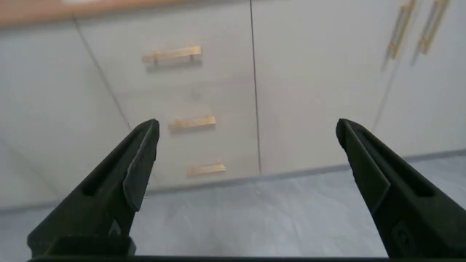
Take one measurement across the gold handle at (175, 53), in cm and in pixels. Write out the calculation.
True size ≈ 15.8 cm
Edge pixels: (142, 57), (201, 51)
Size in pixels = √((201 - 142)² + (57 - 51)²) = 59 px
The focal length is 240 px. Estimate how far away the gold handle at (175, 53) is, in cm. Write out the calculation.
Depth = focal length · true size / size in pixels = 240 · 15.8 / 59 = 64.3 cm
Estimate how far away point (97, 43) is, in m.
0.586
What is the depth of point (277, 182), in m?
1.051
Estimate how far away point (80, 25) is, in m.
0.554
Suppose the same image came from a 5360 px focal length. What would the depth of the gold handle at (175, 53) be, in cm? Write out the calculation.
Depth = focal length · true size / size in pixels = 5360 · 15.8 / 59 = 1435.4 cm
